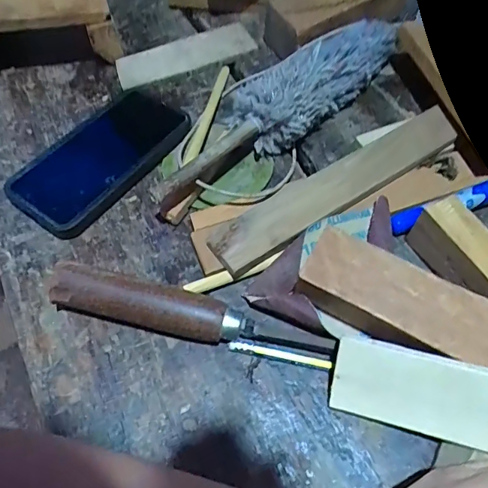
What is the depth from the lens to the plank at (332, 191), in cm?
36.0
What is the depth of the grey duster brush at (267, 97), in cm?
39.6
